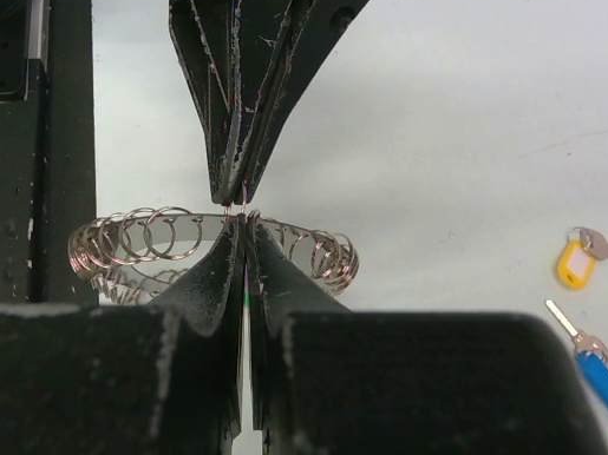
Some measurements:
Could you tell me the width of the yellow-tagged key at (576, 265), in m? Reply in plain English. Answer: Edge to edge, the yellow-tagged key at (576, 265) spans 0.025 m.
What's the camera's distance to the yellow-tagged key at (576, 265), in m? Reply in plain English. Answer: Seen from the camera, the yellow-tagged key at (576, 265) lies at a depth of 0.339 m.
